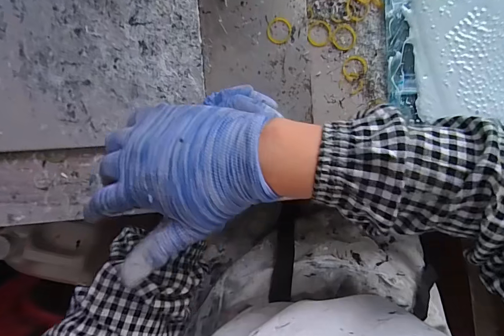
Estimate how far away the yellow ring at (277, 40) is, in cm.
37.9
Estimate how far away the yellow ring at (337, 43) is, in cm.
39.2
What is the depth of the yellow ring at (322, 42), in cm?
39.2
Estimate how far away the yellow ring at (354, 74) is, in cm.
39.3
